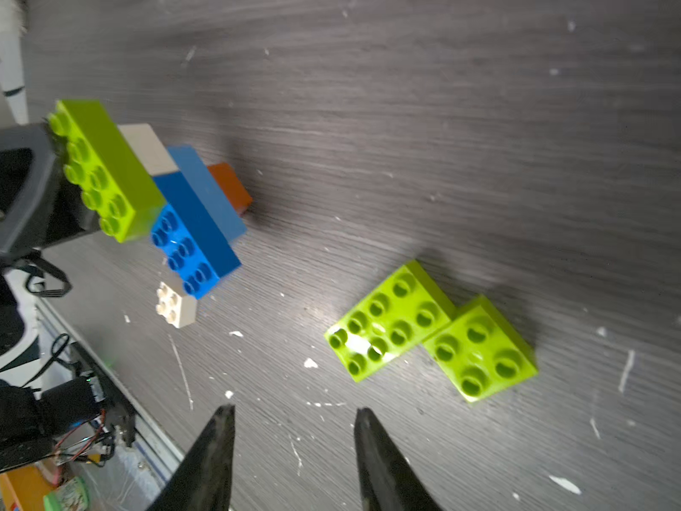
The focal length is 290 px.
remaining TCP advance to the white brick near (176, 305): 15.3 centimetres
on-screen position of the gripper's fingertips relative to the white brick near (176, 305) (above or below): below
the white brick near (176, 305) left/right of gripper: left
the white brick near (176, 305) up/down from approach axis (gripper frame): 6.6 centimetres down
